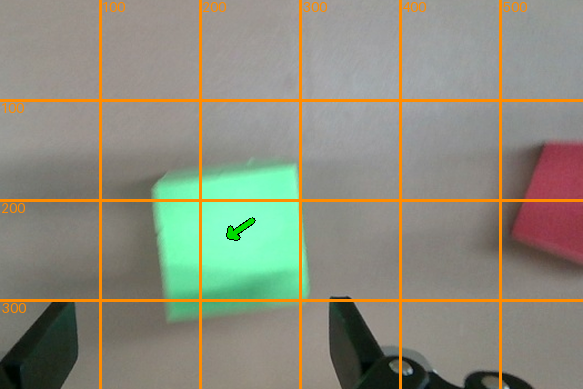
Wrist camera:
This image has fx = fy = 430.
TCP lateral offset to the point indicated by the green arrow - Right by 1.0 cm.
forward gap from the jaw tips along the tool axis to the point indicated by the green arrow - 2.3 cm.
